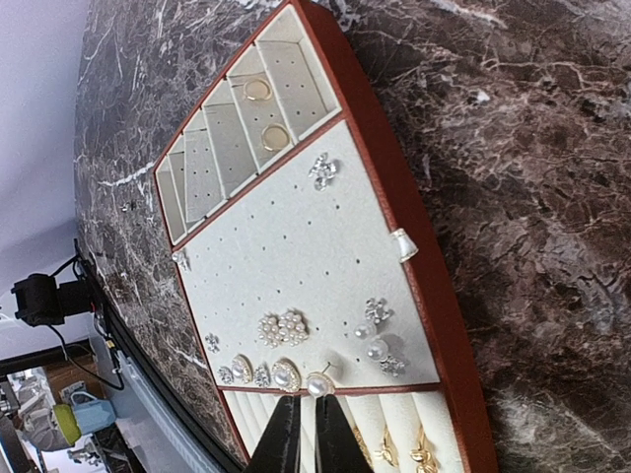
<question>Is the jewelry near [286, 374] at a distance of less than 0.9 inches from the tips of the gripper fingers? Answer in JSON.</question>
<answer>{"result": false}</answer>
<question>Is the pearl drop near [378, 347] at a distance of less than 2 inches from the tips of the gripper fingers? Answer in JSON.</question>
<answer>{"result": true}</answer>
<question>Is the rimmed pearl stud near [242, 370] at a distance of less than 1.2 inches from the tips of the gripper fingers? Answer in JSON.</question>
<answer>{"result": false}</answer>
